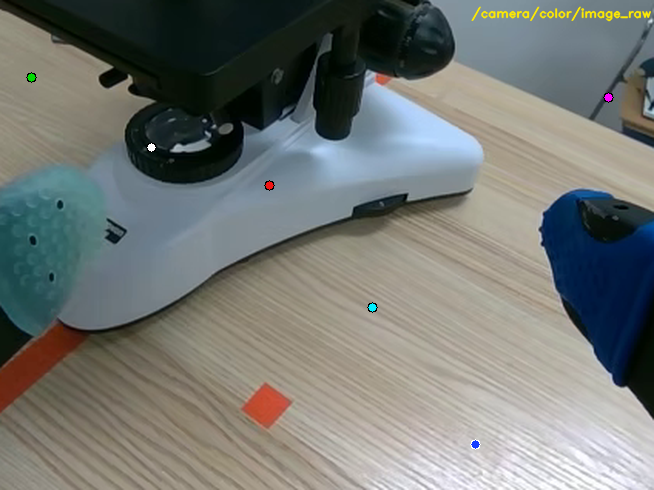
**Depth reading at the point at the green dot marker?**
approximately 49.3 cm

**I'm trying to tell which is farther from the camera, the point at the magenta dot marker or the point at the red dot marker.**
the point at the magenta dot marker

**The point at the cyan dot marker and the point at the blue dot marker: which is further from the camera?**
the point at the cyan dot marker

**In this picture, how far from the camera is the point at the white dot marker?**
approximately 32.5 cm

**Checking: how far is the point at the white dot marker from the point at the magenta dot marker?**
approximately 125.5 cm

